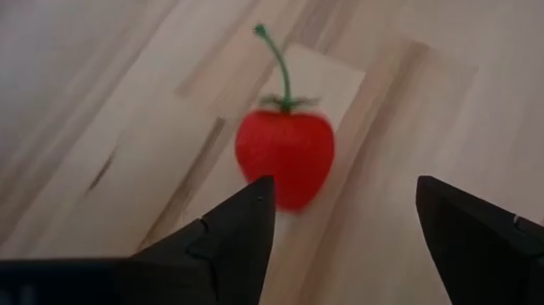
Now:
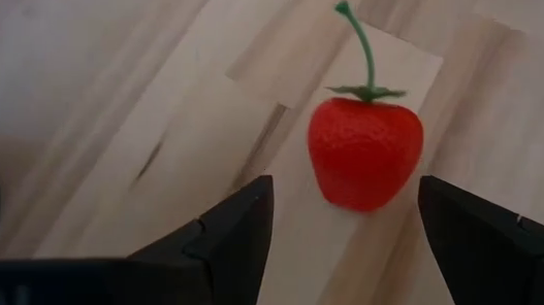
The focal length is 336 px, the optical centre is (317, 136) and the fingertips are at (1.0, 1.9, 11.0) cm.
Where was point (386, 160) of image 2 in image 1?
[304, 163]
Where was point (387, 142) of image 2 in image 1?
[304, 147]
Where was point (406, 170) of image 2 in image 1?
[320, 169]
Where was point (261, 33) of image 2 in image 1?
[206, 54]
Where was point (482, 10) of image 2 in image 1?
[401, 29]
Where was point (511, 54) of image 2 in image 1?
[425, 67]
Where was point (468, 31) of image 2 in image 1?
[387, 48]
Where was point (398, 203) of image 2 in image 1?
[325, 201]
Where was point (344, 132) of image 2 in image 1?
[267, 140]
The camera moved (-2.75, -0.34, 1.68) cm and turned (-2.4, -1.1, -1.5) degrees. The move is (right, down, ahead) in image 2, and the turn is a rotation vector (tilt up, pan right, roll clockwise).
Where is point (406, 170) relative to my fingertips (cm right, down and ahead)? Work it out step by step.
Same point in image 1: (320, 169)
Lens distortion: small
With the camera's turn undone = (320, 169) rotated by (2.4, 1.1, 1.5) degrees = (326, 155)
Disparity in x = 326 - 406 = -80 px
Pixels from centre = 326 - 317 = 9 px
Depth = (focal length × move right - pixels from centre × move ahead) / disparity = (336 × (-2.75) - 9 × 1.68) / (-80) = (-924 - 15.12) / (-80) = -939.12 / (-80) = 11.7 cm
Right of the camera = (x - centre x) × depth / focal length = (406 - 317) × 11.7 / 336 = 3.1 cm
Down from the camera = (y - centre y) × depth / focal length = (170 - 136) × 11.7 / 336 = 1.2 cm
Offset = (right, down, depth) - fingertips = (3.1, 1.2, 11.7) - (1.0, 1.9, 11.0) = (2.1, -0.7, 0.7) cm
Would closing now pinch that exact spot? maybe
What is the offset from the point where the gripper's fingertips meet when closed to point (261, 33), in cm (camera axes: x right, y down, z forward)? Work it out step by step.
Same point in image 1: (206, 54)
Lens distortion: small
With the camera's turn undone = (206, 54) rotated by (2.4, 1.1, 1.5) degrees = (214, 37)
Disparity in x = 214 - 261 = -47 px
Pixels from centre = 214 - 317 = -103 px
Depth = (focal length × move right - pixels from centre × move ahead) / disparity = (336 × (-2.75) - (-103) × 1.68) / (-47) = (-924 - (-173.04)) / (-47) = -750.96 / (-47) = 16.0 cm
Right of the camera = (x - centre x) × depth / focal length = (261 - 317) × 16.0 / 336 = -2.7 cm
Down from the camera = (y - centre y) × depth / focal length = (33 - 136) × 16.0 / 336 = -4.9 cm
Offset = (right, down, depth) - fingertips = (-2.7, -4.9, 16.0) - (1.0, 1.9, 11.0) = (-3.7, -6.8, 5.0) cm
Would closing now pinch that exact spot? no
